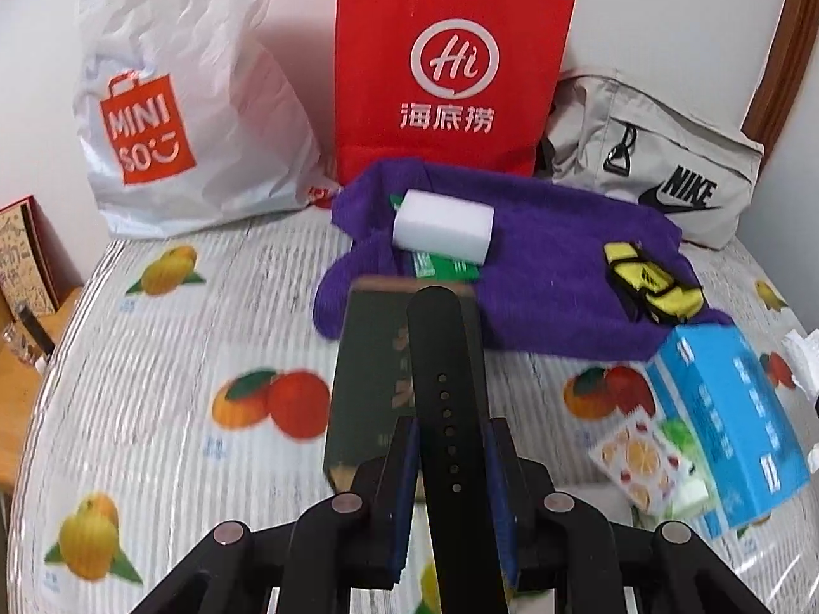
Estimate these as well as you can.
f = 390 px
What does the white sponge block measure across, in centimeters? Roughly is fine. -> 8
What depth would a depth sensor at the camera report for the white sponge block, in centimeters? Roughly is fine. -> 31
